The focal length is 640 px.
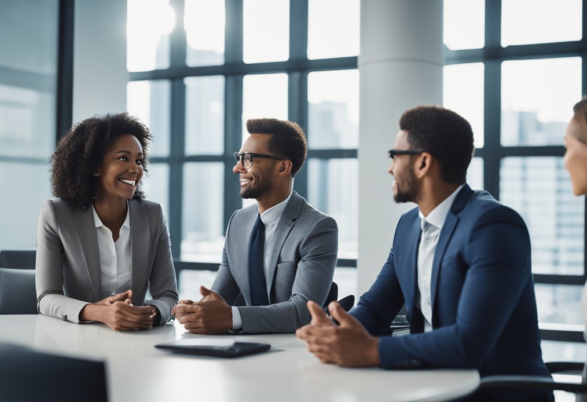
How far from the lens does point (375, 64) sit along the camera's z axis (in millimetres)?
5334

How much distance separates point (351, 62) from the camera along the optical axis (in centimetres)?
609

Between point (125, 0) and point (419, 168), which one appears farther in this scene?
point (125, 0)

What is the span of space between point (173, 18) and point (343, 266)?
127 inches

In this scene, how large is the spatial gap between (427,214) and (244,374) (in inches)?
33.1

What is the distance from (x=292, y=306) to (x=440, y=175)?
69cm

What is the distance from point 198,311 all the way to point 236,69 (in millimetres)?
4746

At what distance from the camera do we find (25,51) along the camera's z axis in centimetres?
545

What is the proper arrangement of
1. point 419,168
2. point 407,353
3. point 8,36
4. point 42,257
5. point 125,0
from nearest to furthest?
1. point 407,353
2. point 419,168
3. point 42,257
4. point 8,36
5. point 125,0

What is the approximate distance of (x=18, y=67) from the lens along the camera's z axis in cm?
538

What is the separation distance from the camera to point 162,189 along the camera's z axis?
6.87 m

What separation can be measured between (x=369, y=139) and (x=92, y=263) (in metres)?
3.30

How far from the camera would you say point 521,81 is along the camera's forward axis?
5693mm

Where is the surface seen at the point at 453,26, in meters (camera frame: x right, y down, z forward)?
(1.46, -1.59, 5.84)

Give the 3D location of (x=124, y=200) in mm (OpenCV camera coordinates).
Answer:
(-738, -4, 2781)

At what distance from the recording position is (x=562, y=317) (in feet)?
18.1

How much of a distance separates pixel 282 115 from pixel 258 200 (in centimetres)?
367

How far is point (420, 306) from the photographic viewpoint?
2.02 meters

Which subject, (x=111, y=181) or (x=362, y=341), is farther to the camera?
(x=111, y=181)

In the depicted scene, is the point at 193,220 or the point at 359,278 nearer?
the point at 359,278

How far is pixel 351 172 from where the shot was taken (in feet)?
20.4

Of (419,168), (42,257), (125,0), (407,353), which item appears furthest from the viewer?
(125,0)

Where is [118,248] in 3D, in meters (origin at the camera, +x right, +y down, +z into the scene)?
(-0.72, 0.20, 2.61)
